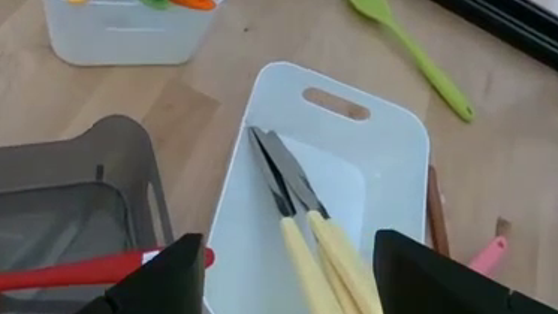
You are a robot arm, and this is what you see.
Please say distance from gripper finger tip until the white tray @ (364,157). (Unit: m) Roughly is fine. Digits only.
0.33
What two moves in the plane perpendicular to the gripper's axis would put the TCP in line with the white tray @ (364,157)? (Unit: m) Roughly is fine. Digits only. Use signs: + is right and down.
[0.10, 0.08]
